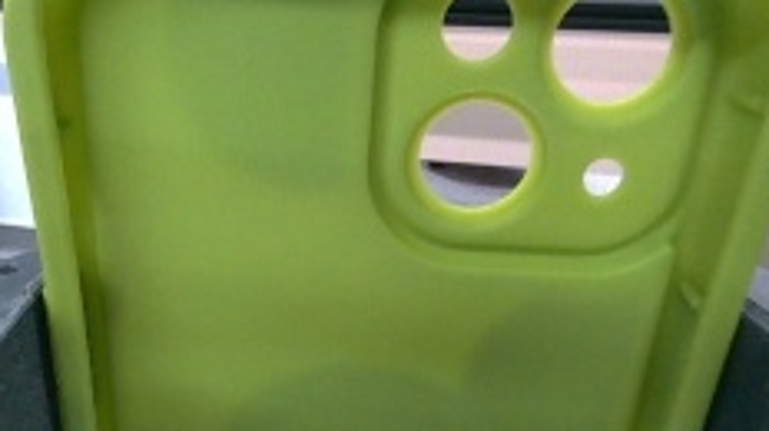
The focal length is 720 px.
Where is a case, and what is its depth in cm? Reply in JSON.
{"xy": [379, 339], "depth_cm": 8.1}
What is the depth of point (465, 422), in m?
0.085
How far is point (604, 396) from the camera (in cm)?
8.3
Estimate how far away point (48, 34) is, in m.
0.068
